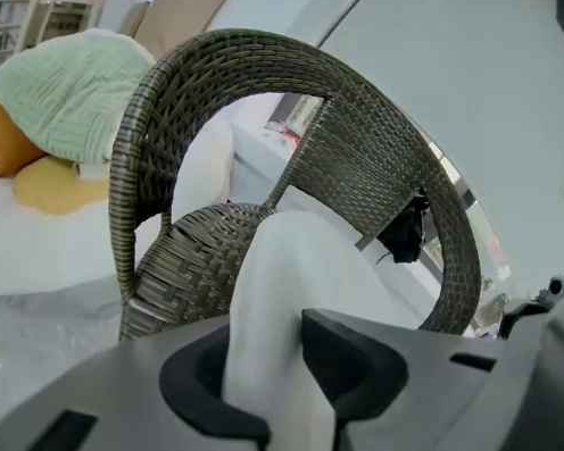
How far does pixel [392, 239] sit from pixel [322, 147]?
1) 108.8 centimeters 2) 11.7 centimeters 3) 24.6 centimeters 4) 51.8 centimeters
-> 3)
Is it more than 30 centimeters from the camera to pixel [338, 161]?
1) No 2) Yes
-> 1)
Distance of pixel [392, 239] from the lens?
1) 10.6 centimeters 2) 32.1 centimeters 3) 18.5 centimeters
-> 2)
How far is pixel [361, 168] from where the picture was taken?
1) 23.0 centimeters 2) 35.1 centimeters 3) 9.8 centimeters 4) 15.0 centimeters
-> 1)
